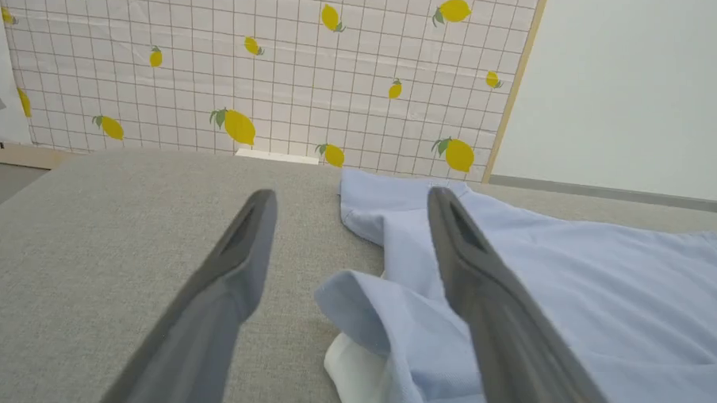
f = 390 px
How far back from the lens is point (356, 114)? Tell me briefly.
Along the camera's viewing axis, point (356, 114) is 98.9cm out.

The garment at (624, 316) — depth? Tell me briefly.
The garment at (624, 316) has a depth from the camera of 33.4cm.

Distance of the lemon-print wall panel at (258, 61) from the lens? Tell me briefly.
The depth of the lemon-print wall panel at (258, 61) is 91.0cm.

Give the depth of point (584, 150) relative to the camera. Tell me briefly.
The distance between the lens and point (584, 150) is 123.8cm.

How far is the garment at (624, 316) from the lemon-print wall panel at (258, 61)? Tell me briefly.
The distance from the garment at (624, 316) to the lemon-print wall panel at (258, 61) is 85.9cm.

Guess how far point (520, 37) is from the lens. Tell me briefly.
Point (520, 37) lies at roughly 90.8cm from the camera.

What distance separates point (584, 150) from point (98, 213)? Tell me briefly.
As the crow flies, point (584, 150) to point (98, 213) is 131.7cm.

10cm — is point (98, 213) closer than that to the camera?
No.

